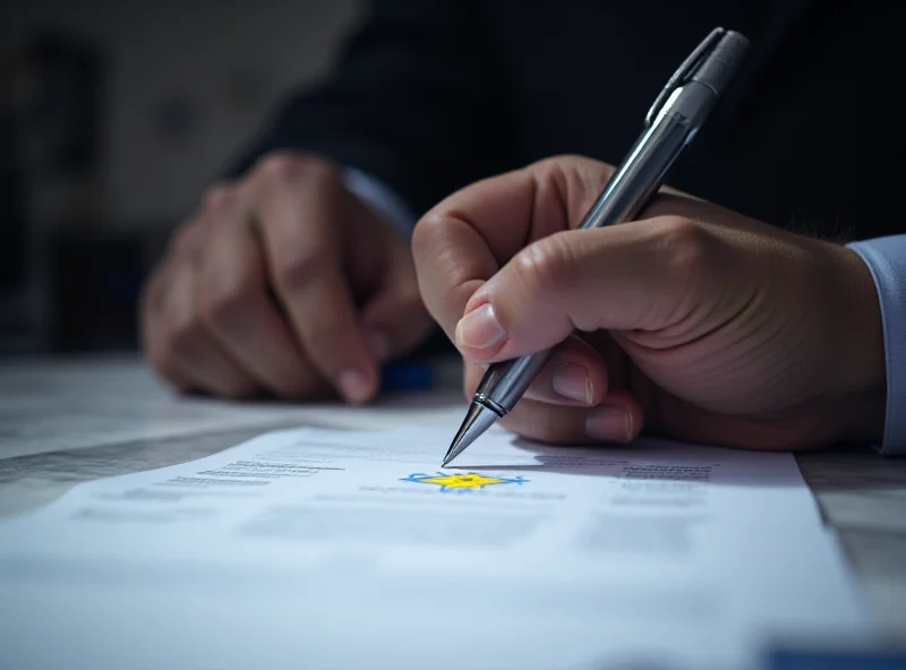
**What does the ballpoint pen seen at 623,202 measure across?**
1.0cm

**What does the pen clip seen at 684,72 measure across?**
0.4cm

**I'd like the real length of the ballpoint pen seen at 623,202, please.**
13.2cm

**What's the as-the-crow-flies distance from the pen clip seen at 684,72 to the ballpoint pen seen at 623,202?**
4.1cm

